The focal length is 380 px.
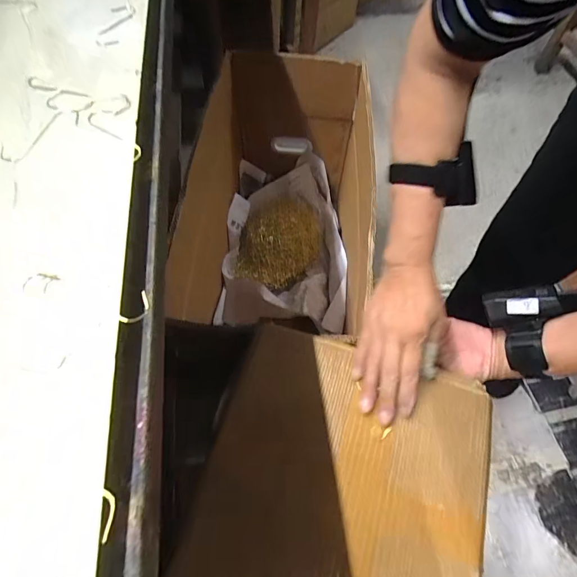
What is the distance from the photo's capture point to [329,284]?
885 mm

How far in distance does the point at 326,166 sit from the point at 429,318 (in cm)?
77.0

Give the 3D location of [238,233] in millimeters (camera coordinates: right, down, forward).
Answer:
(-131, -144, 985)

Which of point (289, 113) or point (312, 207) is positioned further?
point (312, 207)

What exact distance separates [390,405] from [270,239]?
0.647m

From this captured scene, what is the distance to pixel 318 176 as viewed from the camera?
1.061 m

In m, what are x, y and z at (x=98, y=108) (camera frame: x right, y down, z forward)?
(-0.096, -0.091, 0.189)

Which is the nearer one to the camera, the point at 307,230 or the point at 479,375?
the point at 479,375

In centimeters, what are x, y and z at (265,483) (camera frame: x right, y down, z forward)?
(-2.3, 19.5, 37.5)

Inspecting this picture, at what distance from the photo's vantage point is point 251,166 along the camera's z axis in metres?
1.028

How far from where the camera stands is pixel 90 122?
0.186m

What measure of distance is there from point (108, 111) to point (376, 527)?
0.387 metres

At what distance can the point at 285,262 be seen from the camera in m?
0.949

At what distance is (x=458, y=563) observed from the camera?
0.326 metres

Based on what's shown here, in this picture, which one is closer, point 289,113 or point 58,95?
point 58,95

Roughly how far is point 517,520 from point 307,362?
2.163 ft

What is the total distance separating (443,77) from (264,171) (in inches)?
29.48

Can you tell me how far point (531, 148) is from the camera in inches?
51.14

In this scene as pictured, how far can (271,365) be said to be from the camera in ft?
1.306

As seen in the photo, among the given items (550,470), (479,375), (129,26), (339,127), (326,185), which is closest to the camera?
(129,26)

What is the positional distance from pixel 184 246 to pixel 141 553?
1.158 meters

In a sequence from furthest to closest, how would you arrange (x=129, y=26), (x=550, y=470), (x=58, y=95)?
(x=550, y=470), (x=129, y=26), (x=58, y=95)

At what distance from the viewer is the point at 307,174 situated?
1.055 meters
